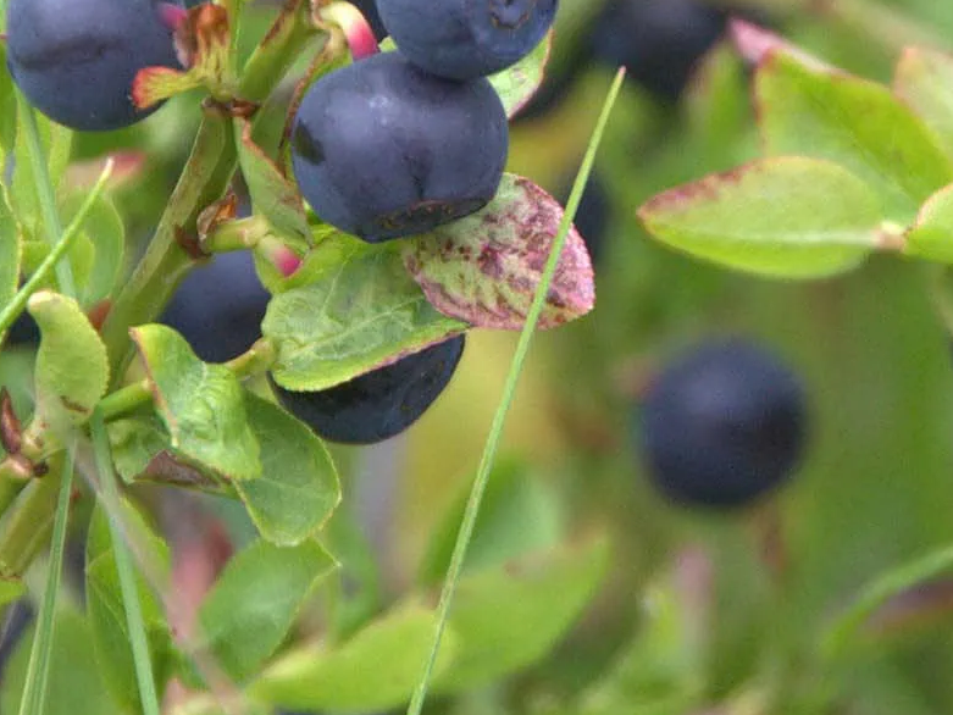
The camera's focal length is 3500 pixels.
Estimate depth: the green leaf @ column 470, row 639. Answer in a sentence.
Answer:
The distance from the camera to the green leaf @ column 470, row 639 is 0.171 m.
